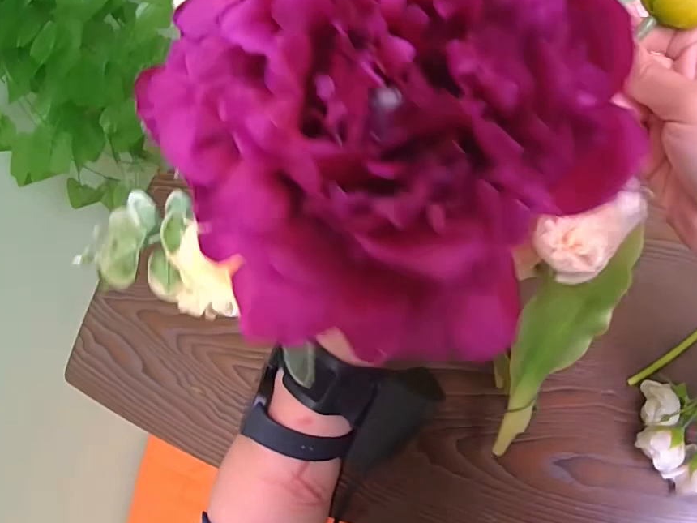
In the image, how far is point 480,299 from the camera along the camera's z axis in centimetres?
14.3

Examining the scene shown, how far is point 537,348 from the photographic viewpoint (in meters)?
0.213

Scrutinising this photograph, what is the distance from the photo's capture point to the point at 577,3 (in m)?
0.098

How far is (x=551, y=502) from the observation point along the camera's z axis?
0.268 m

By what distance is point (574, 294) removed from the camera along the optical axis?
0.610 feet

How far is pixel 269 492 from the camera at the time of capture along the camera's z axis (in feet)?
0.934

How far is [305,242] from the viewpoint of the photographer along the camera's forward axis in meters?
0.103

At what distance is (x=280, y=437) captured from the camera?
11.10 inches

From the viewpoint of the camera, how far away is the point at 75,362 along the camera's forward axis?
533mm
